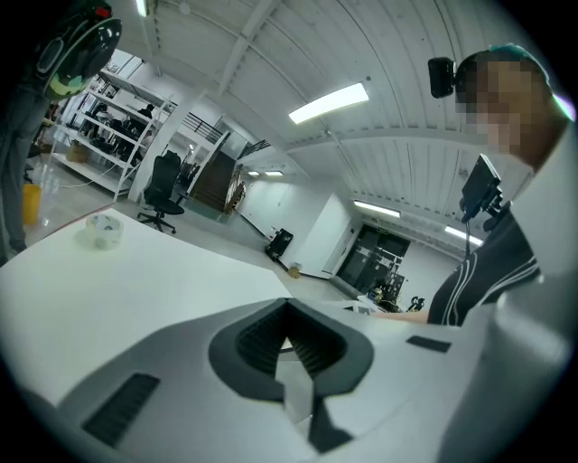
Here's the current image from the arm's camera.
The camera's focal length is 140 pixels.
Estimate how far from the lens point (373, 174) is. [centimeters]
Estimated at 215.3 centimeters.
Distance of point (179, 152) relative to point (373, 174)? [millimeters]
Best guess: 7715 millimeters.
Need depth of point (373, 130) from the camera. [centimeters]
Roughly 130.7 centimeters from the viewpoint.
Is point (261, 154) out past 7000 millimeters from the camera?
No
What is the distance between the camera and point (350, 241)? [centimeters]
That's 395.2 centimeters.
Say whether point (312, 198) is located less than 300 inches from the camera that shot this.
Yes
